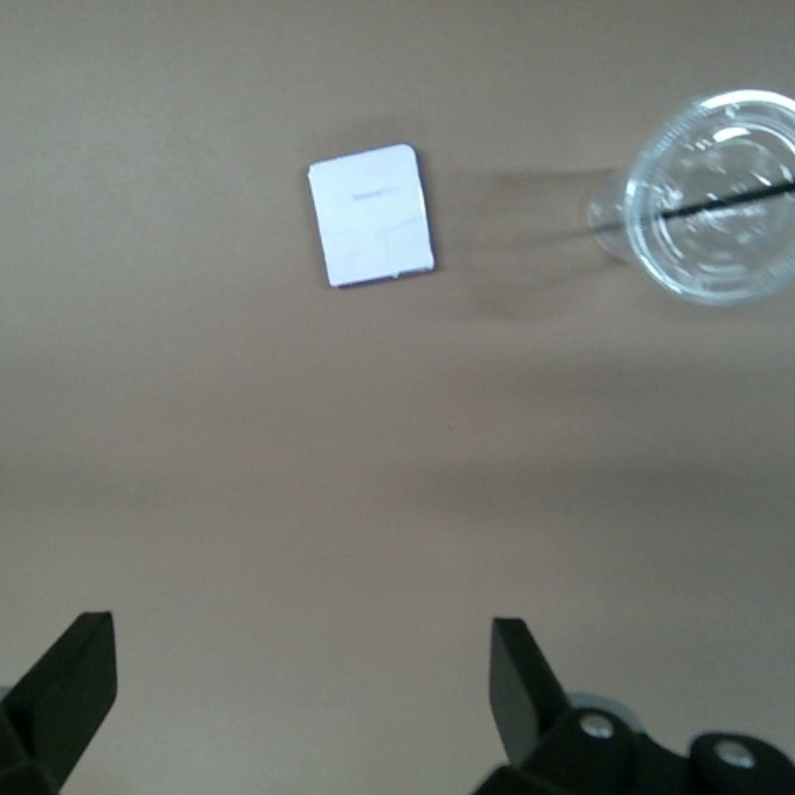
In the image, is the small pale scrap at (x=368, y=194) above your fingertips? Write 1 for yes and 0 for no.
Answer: 1
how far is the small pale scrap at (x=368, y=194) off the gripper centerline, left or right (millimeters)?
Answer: 25 mm to the right
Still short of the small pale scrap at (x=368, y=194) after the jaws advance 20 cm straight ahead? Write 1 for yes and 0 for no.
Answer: 1
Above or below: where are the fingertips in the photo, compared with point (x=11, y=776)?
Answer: above
